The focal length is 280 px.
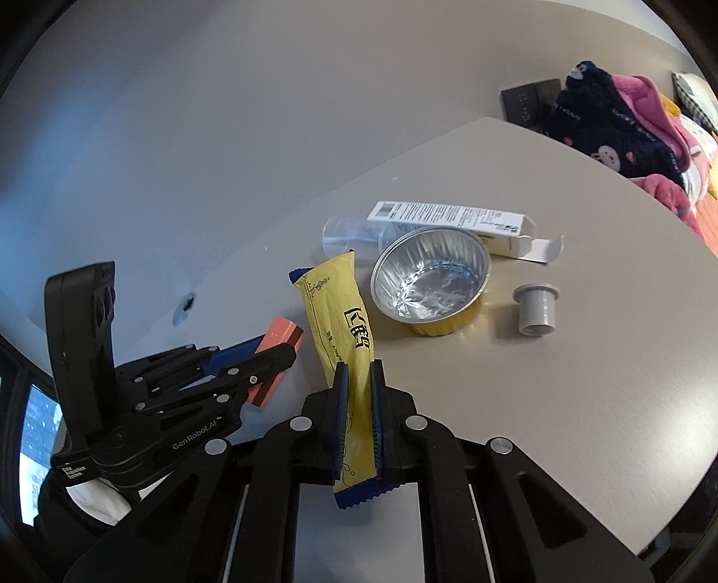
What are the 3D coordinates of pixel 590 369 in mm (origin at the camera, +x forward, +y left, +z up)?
(119, -140, -41)

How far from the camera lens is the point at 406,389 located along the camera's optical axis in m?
0.171

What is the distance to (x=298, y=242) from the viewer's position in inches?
13.01

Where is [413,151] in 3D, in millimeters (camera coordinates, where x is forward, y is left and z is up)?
(351, -77, 218)

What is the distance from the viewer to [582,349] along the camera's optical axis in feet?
0.422

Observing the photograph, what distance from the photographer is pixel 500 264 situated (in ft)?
0.625

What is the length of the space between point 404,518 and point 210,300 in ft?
1.171

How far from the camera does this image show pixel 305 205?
0.378 meters

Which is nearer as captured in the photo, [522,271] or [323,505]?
[323,505]

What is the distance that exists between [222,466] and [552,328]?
0.561 feet

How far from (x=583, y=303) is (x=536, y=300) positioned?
0.049 metres

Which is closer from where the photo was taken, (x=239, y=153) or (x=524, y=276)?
(x=524, y=276)

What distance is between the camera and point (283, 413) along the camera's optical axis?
0.199 m

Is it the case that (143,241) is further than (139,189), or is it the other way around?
(143,241)

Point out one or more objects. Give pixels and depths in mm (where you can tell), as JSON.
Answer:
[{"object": "grey cap", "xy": [536, 309], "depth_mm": 137}, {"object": "white carton", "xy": [453, 219], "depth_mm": 201}, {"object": "foil cup", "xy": [431, 282], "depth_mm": 209}, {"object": "clear plastic cup", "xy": [350, 235]}, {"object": "yellow wrapper", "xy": [343, 322], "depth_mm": 137}]

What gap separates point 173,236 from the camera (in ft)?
1.093

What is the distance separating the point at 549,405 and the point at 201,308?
1.364ft

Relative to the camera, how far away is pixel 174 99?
0.680 ft
